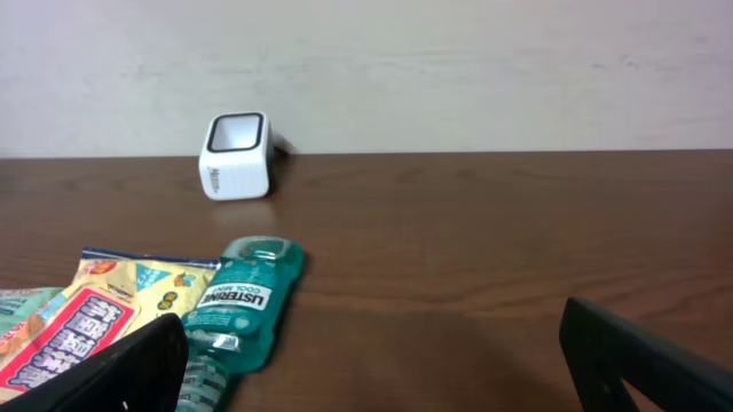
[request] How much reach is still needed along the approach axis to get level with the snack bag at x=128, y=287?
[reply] Approx. 17.8 cm.
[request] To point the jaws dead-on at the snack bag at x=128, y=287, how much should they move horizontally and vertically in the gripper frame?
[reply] Left 19.7 cm, down 12.0 cm.
